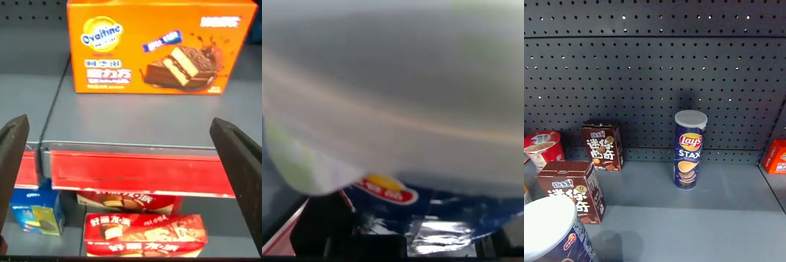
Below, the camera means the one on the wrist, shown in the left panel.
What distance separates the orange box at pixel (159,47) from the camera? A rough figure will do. 0.27 metres
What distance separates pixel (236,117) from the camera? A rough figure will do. 0.29 metres
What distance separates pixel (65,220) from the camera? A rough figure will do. 0.58 metres
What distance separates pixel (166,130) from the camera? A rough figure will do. 0.26 metres
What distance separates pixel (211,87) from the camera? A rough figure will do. 0.31 metres
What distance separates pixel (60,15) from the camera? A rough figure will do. 0.42 metres
